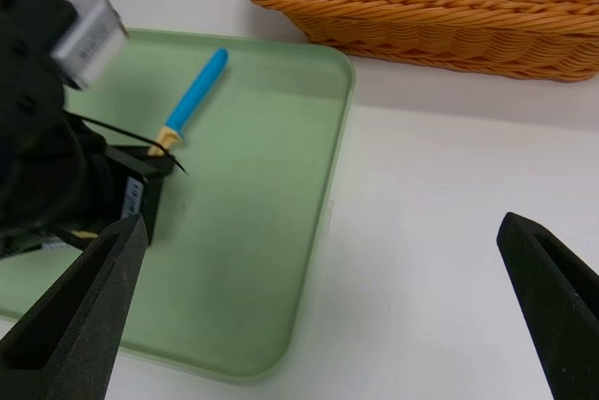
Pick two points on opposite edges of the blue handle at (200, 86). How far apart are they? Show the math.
Physical size ≈ 8.1 cm
Edges: (173, 129), (225, 49)
Size in the image = sqrt((225 - 173)^2 + (129 - 49)^2) = 95 px
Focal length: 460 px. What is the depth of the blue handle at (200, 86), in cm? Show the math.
Distance from the camera = focal length * physical size / size in the image = 460 * 8.1 / 95 = 39.2 cm
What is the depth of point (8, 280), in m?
0.36
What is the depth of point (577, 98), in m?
0.34
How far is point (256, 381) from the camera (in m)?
0.30
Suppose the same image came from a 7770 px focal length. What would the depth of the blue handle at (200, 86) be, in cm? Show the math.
Distance from the camera = focal length * physical size / size in the image = 7770 * 8.1 / 95 = 662.5 cm
